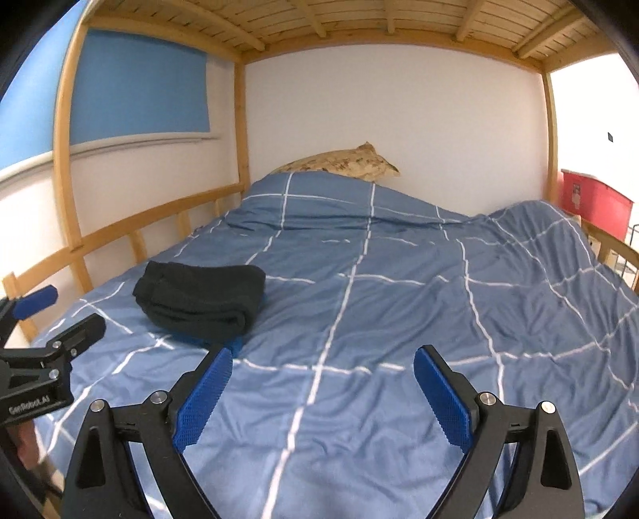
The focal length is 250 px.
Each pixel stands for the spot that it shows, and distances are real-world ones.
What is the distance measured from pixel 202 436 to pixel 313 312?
33.5cm

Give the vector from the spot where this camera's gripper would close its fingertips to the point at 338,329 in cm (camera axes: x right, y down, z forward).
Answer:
(2.9, 6.8, 34.0)

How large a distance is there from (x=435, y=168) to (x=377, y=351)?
1112 millimetres

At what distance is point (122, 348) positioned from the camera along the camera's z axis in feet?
1.127

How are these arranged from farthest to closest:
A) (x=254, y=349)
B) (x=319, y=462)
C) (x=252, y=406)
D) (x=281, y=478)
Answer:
(x=254, y=349)
(x=252, y=406)
(x=319, y=462)
(x=281, y=478)

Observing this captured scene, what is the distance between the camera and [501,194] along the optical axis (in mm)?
1050

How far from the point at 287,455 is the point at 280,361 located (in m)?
0.180

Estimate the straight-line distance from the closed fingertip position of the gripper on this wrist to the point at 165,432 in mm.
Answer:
92

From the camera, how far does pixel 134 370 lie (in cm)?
30.6

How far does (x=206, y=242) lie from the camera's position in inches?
33.09

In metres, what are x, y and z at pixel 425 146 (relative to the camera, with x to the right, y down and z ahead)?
(0.541, -0.674, 1.089)

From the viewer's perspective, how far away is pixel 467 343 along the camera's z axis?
0.398 metres

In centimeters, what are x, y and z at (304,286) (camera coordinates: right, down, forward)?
(-4.3, 2.6, 58.7)

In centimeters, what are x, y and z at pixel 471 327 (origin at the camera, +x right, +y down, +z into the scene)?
(30.9, 10.9, 43.9)

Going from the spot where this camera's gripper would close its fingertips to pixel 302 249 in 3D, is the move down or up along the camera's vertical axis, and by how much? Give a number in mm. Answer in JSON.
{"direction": "up", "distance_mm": 117}

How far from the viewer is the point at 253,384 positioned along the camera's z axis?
0.339m

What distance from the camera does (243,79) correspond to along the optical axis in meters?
1.133

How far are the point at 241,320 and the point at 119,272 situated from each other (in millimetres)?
739

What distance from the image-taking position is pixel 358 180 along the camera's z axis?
3.089ft

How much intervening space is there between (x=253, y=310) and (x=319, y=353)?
0.133 m

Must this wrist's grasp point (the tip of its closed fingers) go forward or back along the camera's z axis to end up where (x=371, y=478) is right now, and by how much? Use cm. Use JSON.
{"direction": "forward", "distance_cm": 6.9}

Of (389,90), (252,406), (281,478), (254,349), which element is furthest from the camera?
(389,90)

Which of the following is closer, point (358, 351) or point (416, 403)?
point (416, 403)

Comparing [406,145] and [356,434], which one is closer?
[356,434]

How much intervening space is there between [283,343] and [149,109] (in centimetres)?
112.8

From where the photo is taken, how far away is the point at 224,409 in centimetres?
27.9

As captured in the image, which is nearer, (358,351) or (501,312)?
(358,351)
